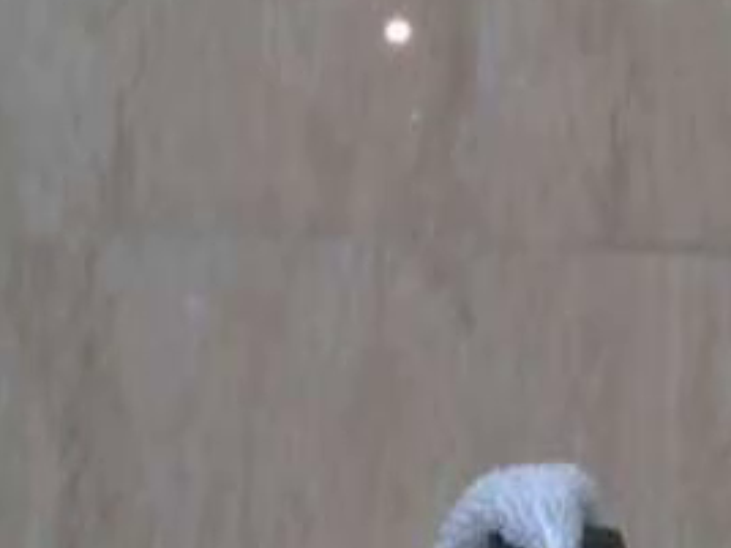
The distance between the lens and the towel at x=522, y=524 is 18.8 centimeters.
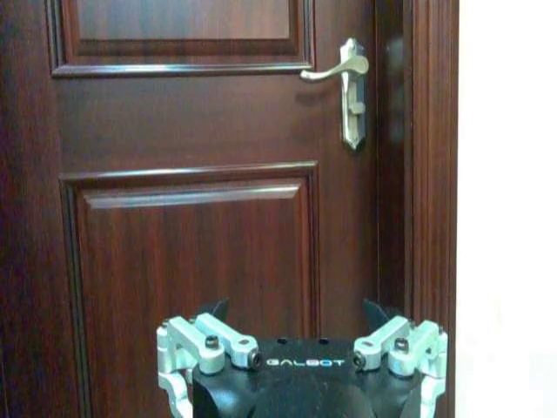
The distance between the lens and the spot at pixel x=181, y=346 is 15.8 centimeters.
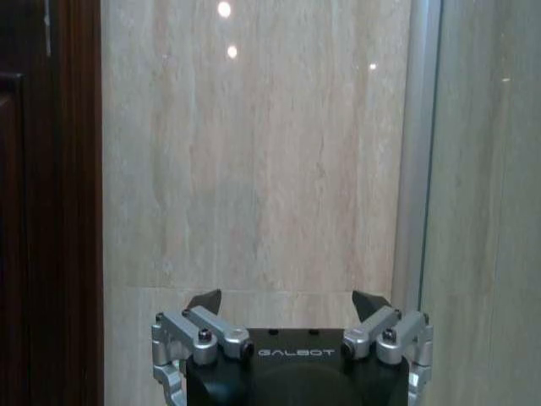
The distance between the lens and the shower panel at x=470, y=169 is 48.9 centimeters.
